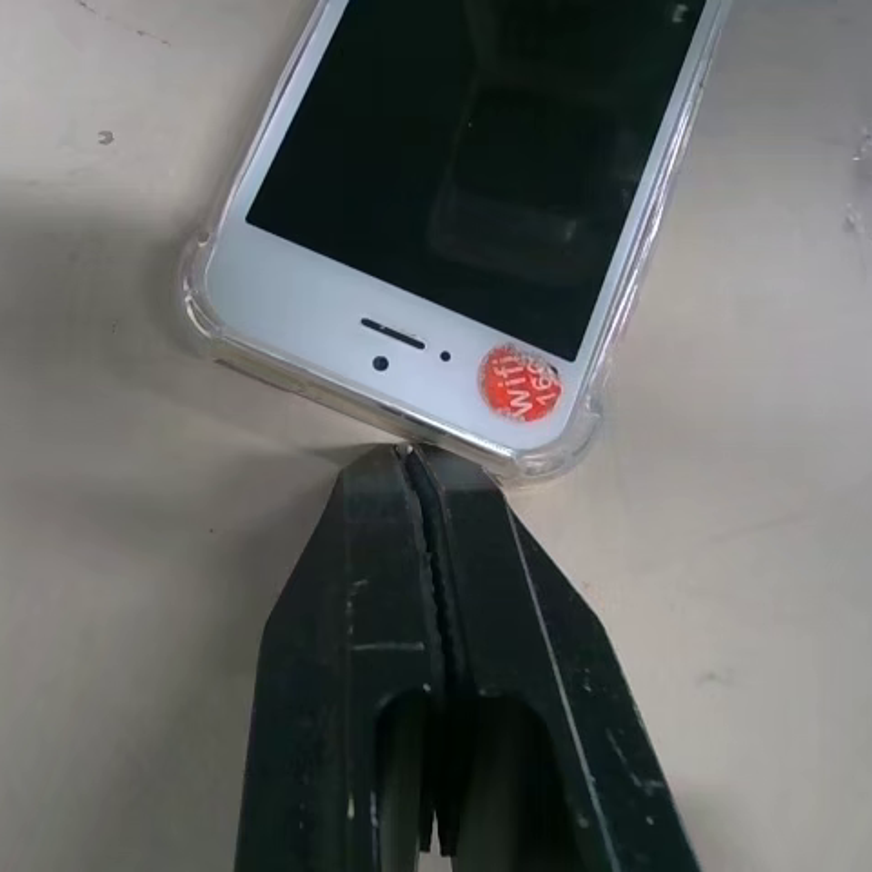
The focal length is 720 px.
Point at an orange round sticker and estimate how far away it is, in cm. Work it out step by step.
Pixel: (520, 382)
Opposite edges: (480, 369), (557, 405)
Size in the image = sqrt((557 - 480)^2 + (405 - 369)^2) = 85 px
True size ≈ 1.2 cm
Depth = focal length * true size / size in the image = 720 * 1.2 / 85 = 10.2 cm
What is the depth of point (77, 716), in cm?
9.1
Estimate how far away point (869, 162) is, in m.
0.120
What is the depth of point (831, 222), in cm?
11.7
